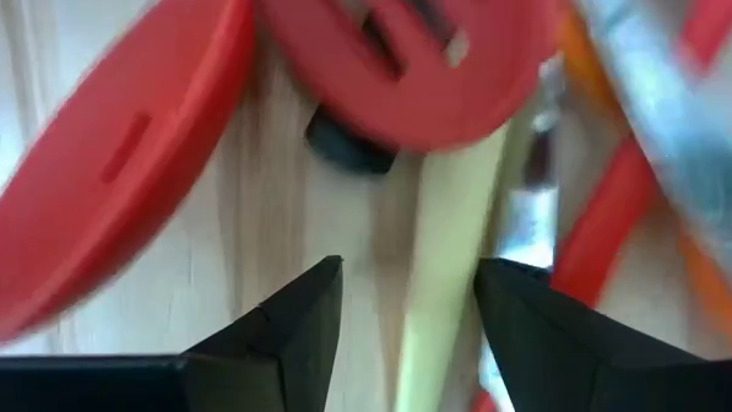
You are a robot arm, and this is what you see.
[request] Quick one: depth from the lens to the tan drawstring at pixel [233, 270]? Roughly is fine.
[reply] I can't find the tan drawstring in this picture.
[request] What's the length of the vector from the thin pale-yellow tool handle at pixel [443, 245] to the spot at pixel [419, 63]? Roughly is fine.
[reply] Approximately 5 cm
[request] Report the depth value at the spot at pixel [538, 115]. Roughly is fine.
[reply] Approximately 10 cm
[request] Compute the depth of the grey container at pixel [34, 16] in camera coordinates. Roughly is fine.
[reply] No grey container in view, so I can't say.
